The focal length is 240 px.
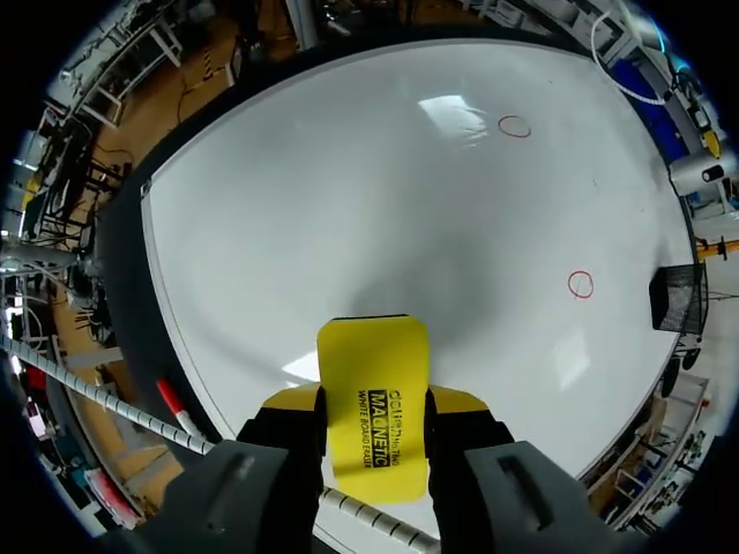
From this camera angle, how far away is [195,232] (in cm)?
16.7

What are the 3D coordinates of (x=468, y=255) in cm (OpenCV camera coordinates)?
(6.6, -1.9, 16.5)

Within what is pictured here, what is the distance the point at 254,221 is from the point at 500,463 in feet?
0.655

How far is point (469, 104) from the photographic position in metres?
0.171

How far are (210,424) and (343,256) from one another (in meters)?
0.201

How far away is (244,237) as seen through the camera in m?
0.166

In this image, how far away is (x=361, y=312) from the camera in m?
0.164

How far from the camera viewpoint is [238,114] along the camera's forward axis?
6.77 inches

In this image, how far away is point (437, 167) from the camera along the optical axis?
0.552ft

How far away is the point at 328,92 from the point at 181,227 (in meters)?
0.184

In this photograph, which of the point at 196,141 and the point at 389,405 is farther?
the point at 196,141

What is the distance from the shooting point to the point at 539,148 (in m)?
0.169

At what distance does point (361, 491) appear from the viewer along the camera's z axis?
0.086 m

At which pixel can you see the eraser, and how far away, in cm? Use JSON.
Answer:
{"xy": [372, 387], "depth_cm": 9.1}

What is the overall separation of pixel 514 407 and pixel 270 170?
280 millimetres

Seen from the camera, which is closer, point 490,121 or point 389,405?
point 389,405

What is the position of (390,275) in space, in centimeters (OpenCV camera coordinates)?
(1.0, -0.5, 16.5)
